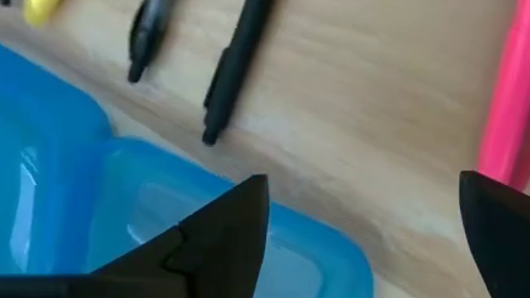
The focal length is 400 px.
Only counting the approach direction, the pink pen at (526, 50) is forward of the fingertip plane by 2 cm.
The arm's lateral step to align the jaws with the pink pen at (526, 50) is 5 cm to the right.
